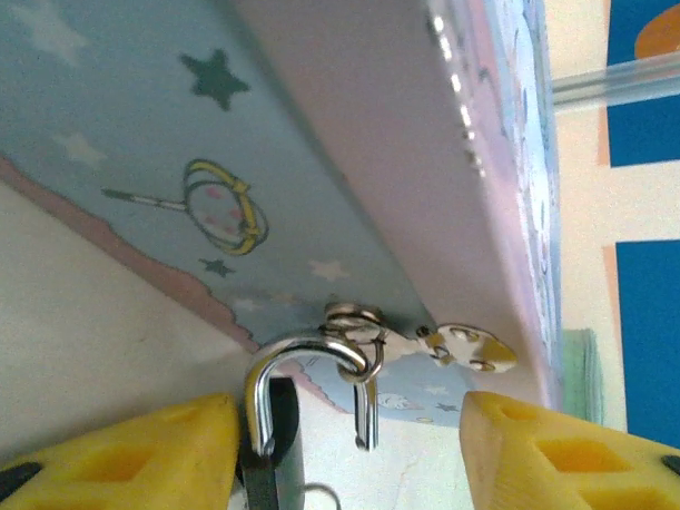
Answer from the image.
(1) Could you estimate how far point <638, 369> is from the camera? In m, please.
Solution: It's about 0.563 m away.
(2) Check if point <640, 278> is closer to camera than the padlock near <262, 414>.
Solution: nope
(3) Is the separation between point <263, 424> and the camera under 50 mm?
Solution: nope
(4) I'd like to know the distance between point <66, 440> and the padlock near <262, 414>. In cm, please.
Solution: Best guess: 3.5 cm.
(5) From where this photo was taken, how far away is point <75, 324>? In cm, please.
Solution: Approximately 8.0 cm.
